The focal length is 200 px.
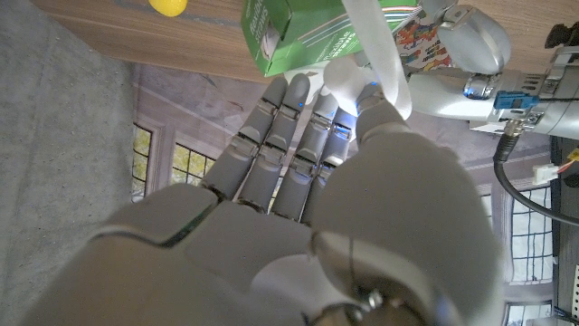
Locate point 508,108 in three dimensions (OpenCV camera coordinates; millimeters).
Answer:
(204, -54, 189)

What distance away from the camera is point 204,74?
67.2cm

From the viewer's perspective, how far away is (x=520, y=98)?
0.181 meters

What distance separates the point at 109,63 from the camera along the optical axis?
2.160 feet

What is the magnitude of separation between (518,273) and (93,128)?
5.114 ft

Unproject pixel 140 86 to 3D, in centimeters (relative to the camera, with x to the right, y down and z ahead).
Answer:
(-50.2, -25.4, 66.2)

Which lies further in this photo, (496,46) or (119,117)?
(119,117)

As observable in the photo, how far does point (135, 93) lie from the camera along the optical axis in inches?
26.09

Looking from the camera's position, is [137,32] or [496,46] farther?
[137,32]

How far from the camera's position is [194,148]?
0.662 metres

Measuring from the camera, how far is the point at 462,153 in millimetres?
775

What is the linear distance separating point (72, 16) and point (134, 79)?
197 millimetres

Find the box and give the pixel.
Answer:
(298, 36)

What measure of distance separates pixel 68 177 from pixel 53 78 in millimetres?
249

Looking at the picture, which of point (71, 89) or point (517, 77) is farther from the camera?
point (71, 89)

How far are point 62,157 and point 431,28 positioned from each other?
91.7 centimetres

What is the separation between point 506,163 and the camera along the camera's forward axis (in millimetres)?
781

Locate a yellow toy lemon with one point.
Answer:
[167,6]

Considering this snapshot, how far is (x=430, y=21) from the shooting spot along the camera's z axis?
342 mm
